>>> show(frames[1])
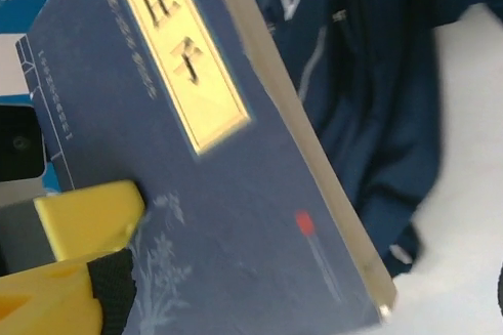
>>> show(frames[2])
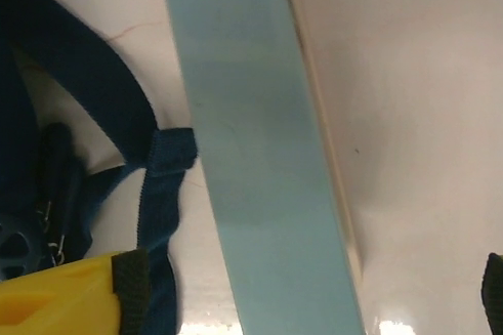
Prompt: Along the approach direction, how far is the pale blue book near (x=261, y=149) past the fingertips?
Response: 2.9 cm

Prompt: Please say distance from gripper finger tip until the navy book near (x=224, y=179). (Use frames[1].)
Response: 6.3 cm

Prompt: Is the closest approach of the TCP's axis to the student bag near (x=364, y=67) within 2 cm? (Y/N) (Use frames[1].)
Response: N

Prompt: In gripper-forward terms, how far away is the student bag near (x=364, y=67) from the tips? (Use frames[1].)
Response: 22.6 cm

